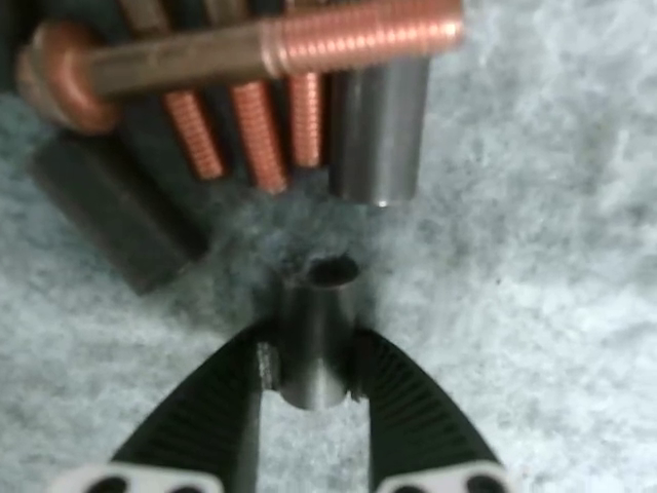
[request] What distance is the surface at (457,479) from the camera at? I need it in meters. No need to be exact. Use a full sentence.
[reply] Along the camera's viewing axis, the surface at (457,479) is 0.07 m out.
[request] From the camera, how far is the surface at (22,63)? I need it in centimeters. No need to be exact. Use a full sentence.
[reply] The distance from the camera to the surface at (22,63) is 8 cm.
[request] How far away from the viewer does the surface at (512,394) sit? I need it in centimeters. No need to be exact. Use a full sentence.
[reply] The camera is separated from the surface at (512,394) by 12 cm.
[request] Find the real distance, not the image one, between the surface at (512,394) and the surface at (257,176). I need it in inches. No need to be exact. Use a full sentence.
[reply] Going straight from the surface at (512,394) to the surface at (257,176) covers 3 in.
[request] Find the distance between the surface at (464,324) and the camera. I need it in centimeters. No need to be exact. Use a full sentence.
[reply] The depth of the surface at (464,324) is 11 cm.
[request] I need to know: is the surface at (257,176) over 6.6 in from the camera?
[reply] no
